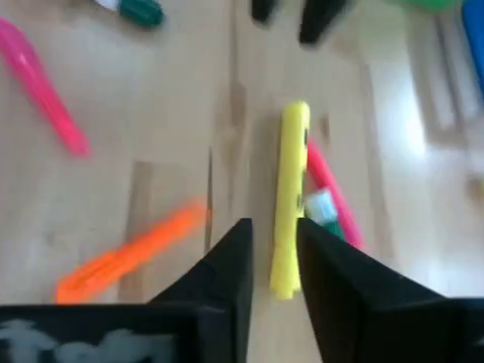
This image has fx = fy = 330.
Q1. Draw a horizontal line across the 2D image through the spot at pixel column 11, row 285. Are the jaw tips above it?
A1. Yes.

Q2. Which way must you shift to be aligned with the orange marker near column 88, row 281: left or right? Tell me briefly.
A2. Hmm, left.

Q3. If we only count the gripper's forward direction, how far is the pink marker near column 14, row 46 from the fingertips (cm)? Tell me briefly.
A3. Roughly 9.0 cm ahead of the tips.

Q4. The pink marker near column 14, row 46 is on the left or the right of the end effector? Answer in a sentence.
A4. Pretty sure it's left.

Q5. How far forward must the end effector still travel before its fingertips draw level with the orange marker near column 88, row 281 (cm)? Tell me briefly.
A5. About 3.5 cm.

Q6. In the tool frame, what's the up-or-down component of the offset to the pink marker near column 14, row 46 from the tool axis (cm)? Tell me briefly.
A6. Around 6.0 cm up, I think.

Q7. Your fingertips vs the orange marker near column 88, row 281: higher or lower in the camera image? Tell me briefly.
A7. In the camera image, the fingertips appear higher than the orange marker near column 88, row 281.

